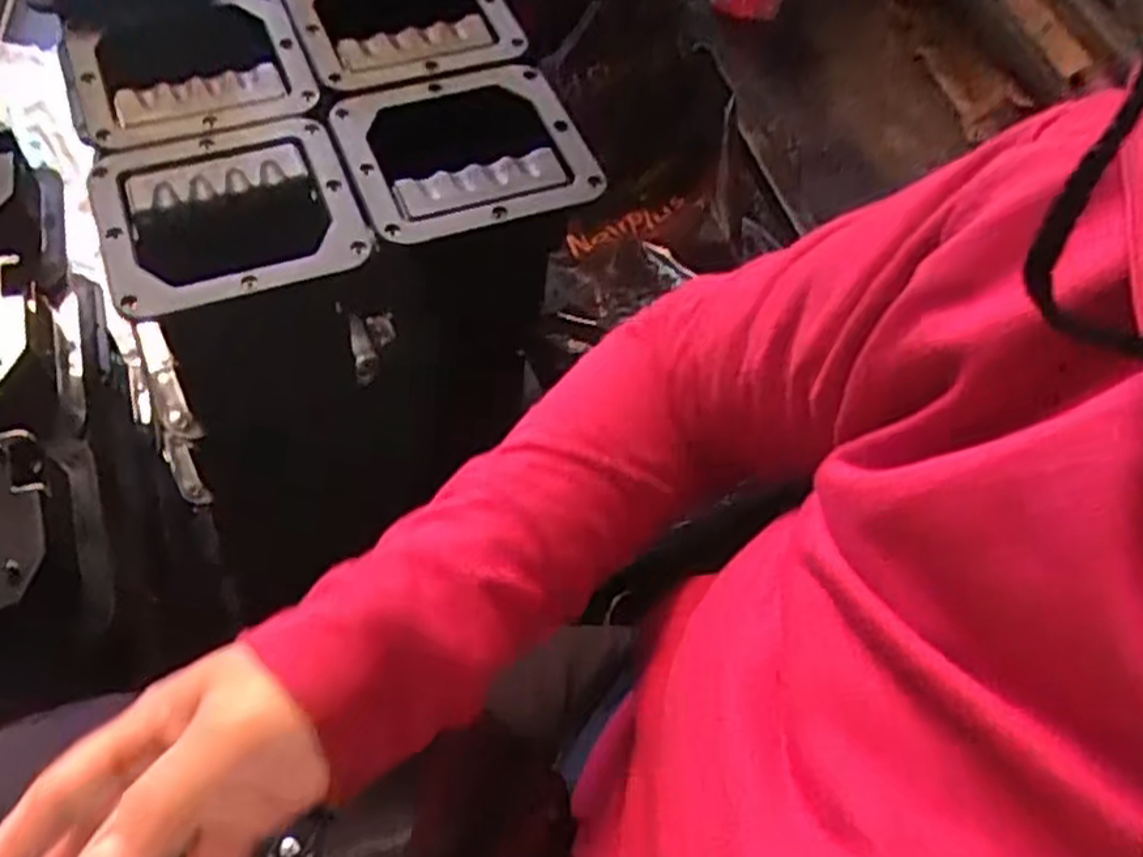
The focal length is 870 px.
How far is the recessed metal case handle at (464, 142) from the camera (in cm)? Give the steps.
Opposite edges: (349, 178), (574, 124)
Actual span ~ 14.4 cm
Apparent span = sqrt((574 - 349)**2 + (178 - 124)**2) = 231 px
Distance = focal length * actual span / apparent span = 870 * 14.4 / 231 = 54.2 cm
